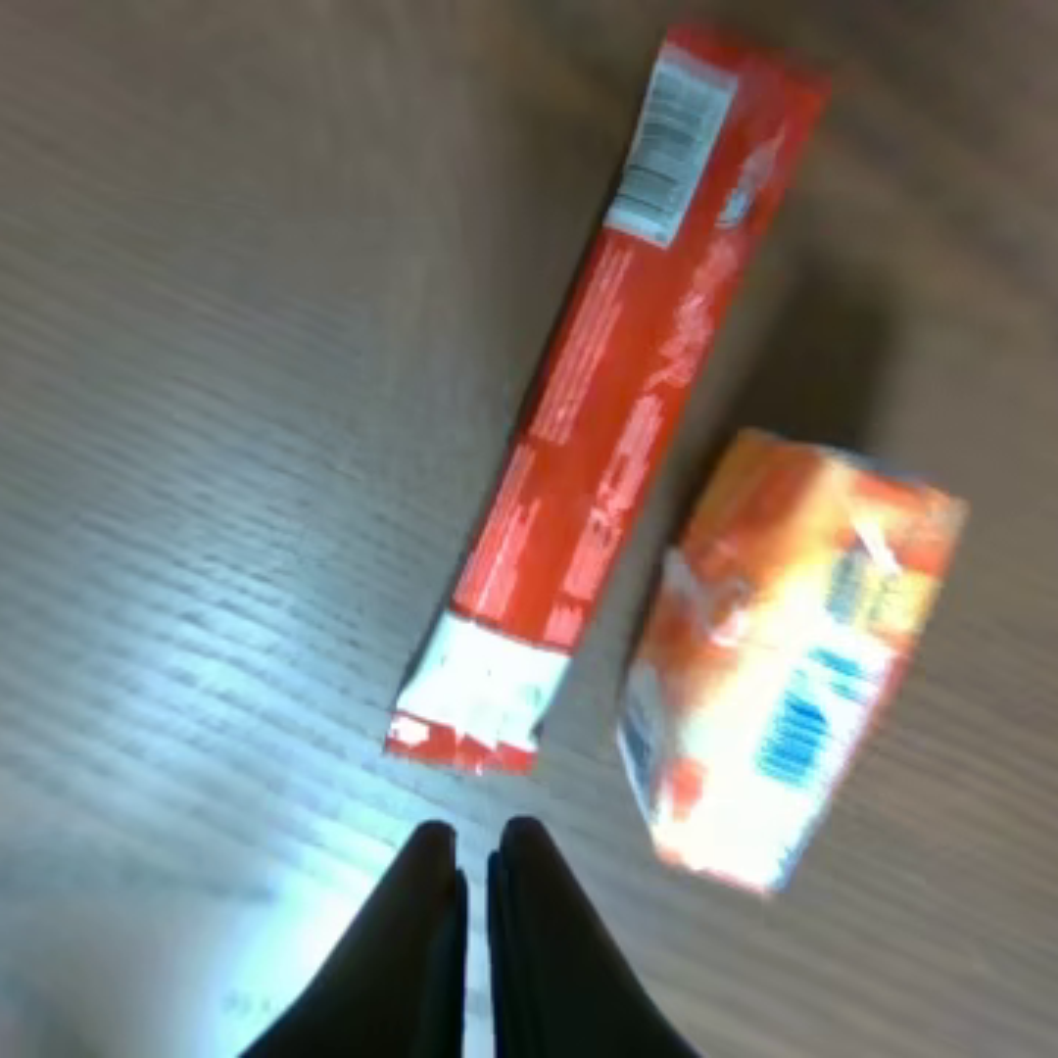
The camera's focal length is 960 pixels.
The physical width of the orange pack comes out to 4.7 cm.
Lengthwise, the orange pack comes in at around 7.6 cm.
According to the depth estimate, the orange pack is 15.6 cm from the camera.
